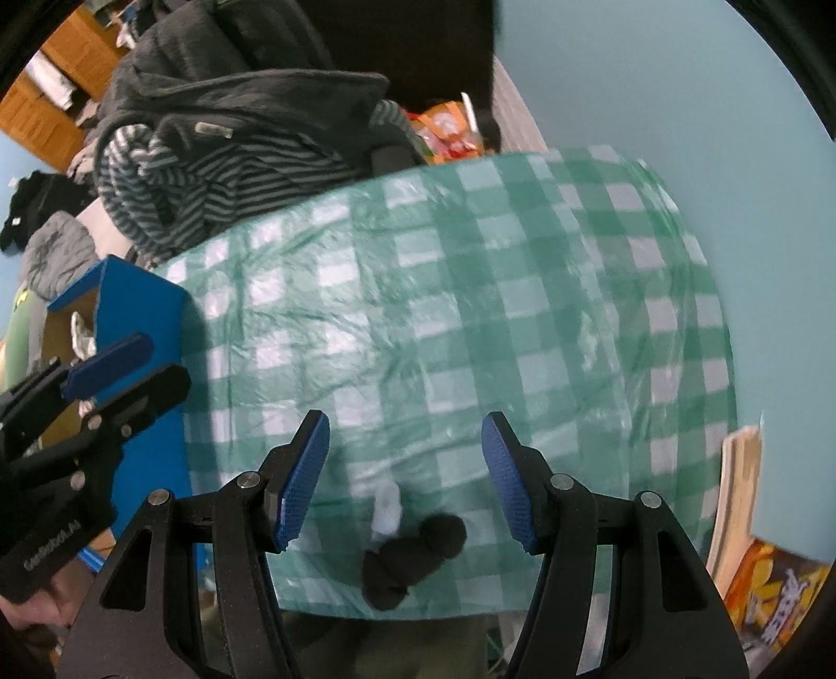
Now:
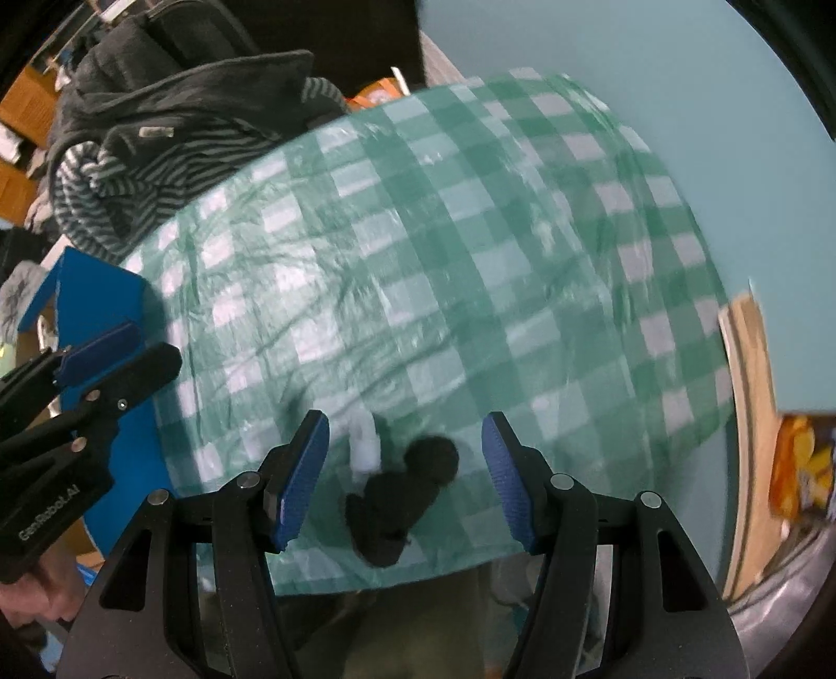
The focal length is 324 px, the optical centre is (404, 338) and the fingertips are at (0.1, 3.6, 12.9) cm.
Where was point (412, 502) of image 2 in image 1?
[418, 564]
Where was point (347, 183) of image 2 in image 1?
[410, 252]
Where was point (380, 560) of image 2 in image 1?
[380, 603]
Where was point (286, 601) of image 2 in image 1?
[284, 614]
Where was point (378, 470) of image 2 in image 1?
[395, 535]
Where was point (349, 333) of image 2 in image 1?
[390, 410]
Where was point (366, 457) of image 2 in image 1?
[387, 522]
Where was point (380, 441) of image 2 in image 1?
[401, 511]
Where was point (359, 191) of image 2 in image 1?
[421, 264]
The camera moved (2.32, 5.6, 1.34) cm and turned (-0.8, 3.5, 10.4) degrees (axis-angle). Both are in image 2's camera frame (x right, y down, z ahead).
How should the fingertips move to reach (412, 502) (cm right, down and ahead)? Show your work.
In image 1: (418, 564)
Lens distortion: too large to triangulate
Depth by eye ≈ 17.0 cm
Right of the camera ≈ 0.5 cm
Down from the camera ≈ 9.4 cm
From the fingertips = (right, down, depth) − fingertips = (0.5, 9.4, 17.0) − (0.1, 3.6, 12.9) = (0.4, 5.8, 4.1) cm
Is that point where the fingertips would close? no
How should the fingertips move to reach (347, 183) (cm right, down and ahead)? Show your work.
In image 1: (410, 252)
Lens distortion: too large to triangulate
Depth by eye ≈ 24.3 cm
Right of the camera ≈ -4.7 cm
Down from the camera ≈ -12.8 cm
From the fingertips = (right, down, depth) − fingertips = (-4.7, -12.8, 24.3) − (0.1, 3.6, 12.9) = (-4.8, -16.4, 11.4) cm
Is that point where the fingertips would close? no
